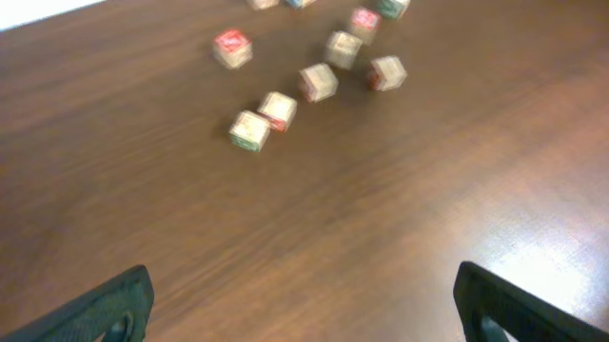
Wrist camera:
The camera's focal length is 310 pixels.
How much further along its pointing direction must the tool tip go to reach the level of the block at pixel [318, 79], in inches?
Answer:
roughly 12.5 inches
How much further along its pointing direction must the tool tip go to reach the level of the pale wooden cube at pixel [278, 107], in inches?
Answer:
roughly 11.2 inches
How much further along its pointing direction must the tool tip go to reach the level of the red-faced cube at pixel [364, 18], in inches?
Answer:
roughly 15.7 inches
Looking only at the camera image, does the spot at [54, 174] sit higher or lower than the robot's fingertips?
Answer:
higher
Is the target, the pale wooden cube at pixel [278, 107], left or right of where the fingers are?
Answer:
left
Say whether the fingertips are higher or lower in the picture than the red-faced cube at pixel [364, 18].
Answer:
lower
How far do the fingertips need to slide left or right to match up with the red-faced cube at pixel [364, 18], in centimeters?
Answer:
right 8.1 centimeters
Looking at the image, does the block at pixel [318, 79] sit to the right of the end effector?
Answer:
yes
